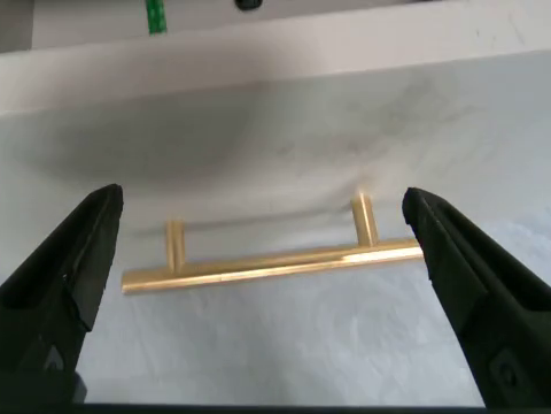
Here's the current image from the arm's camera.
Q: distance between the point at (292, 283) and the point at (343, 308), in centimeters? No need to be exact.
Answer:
I get 9cm.
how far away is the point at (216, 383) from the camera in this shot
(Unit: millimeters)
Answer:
Estimated at 595mm.
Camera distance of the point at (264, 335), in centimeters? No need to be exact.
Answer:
Close to 62cm.
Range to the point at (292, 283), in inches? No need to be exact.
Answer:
Maybe 25in.
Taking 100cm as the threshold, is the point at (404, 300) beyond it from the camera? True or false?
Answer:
false
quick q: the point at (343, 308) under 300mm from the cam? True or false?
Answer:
false
